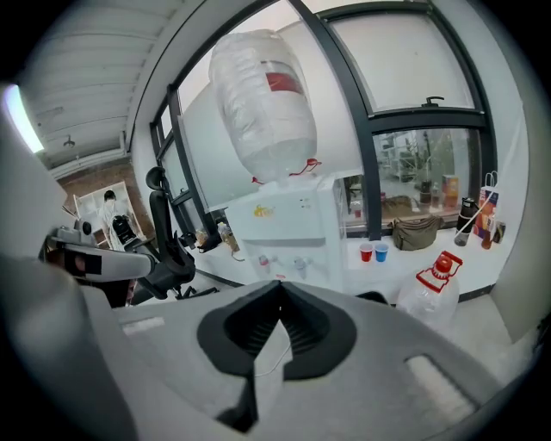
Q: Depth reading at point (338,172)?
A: 735 mm
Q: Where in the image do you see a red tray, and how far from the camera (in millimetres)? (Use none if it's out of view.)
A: none
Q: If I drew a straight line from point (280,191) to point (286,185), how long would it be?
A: 29 mm
